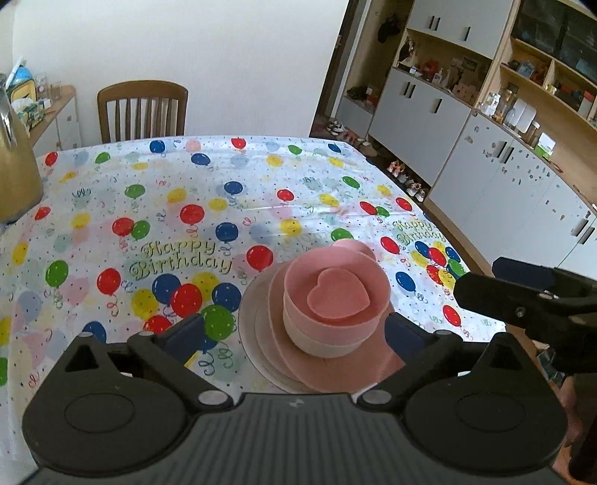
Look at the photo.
is the camera less than 200 centimetres away from pixel 381,40
(yes/no)
Answer:
no
Would pixel 259,157 be farther from the viewpoint than pixel 247,237? (yes/no)
Answer:
yes
How far does the camera sit from pixel 417,63?
Answer:
Close to 221.8 centimetres.
